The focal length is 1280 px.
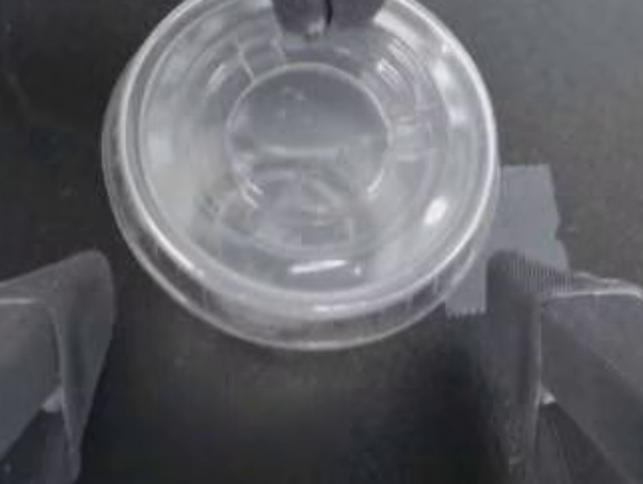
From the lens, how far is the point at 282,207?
16.6 centimetres

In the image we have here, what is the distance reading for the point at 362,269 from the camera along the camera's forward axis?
165mm

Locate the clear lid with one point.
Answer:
(302, 161)

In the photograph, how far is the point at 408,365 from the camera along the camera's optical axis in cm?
16.9

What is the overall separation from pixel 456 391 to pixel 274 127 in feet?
0.139

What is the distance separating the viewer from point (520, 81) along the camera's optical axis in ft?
0.606

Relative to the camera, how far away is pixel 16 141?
6.84 inches

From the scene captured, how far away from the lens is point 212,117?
0.169 m

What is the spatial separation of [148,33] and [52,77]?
0.049 feet

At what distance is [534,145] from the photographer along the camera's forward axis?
18.2cm

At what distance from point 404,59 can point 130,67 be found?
37mm

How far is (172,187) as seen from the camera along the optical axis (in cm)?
16.5

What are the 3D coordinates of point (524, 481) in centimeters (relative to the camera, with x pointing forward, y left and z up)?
(16.5, -2.6, -3.1)

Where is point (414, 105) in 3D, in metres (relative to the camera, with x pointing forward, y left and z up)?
(0.171, -0.012, 0.018)
